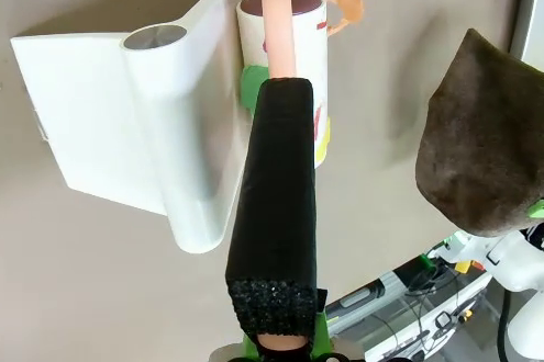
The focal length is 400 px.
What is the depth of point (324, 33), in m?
0.176
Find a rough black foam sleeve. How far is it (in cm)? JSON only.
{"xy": [270, 268], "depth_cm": 8.3}
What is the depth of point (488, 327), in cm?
276.4
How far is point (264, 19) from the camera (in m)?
0.146
